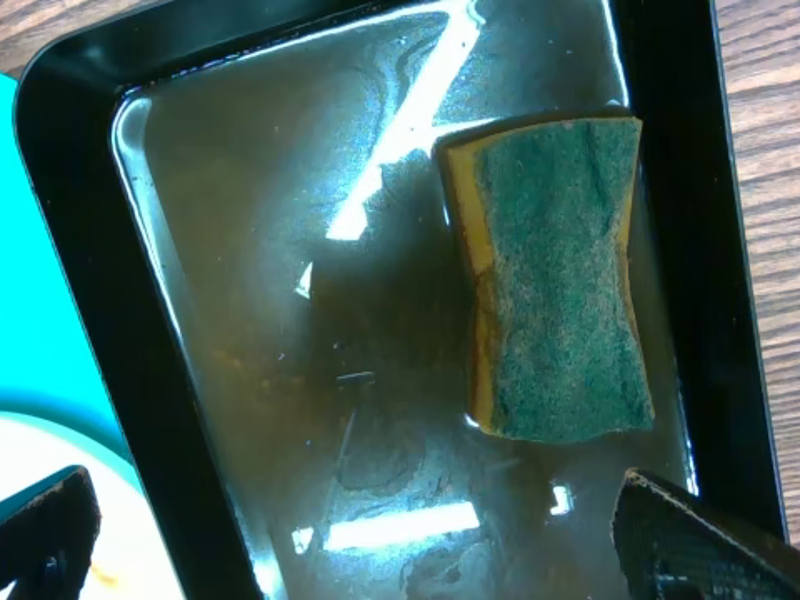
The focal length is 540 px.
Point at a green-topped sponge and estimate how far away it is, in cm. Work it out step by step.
Position in the image: (537, 177)
Opposite edges: (539, 125), (573, 440)
Size in the image = √((573 - 539)² + (440 - 125)²) = 317 px
Real size ≈ 9.3 cm
Distance = focal length × real size / size in the image = 540 × 9.3 / 317 = 15.8 cm
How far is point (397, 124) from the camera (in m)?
0.180
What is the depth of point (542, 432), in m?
0.165
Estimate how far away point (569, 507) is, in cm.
20.0
